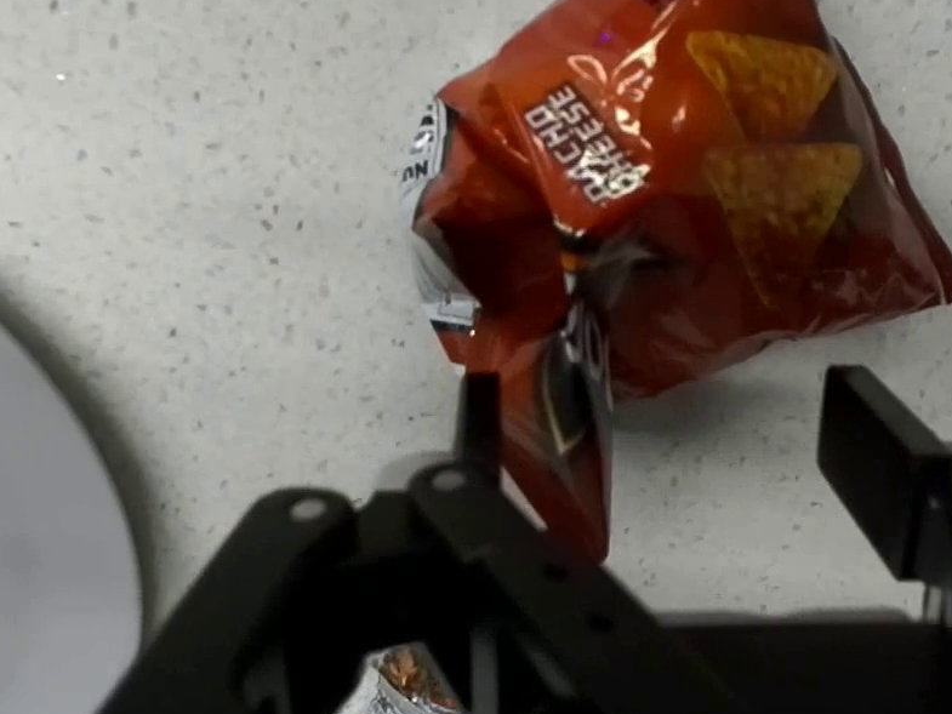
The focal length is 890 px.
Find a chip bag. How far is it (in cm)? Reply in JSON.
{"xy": [665, 213], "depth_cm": 17.8}
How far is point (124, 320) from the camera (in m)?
0.236
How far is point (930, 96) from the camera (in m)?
0.237
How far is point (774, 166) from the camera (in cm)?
18.6
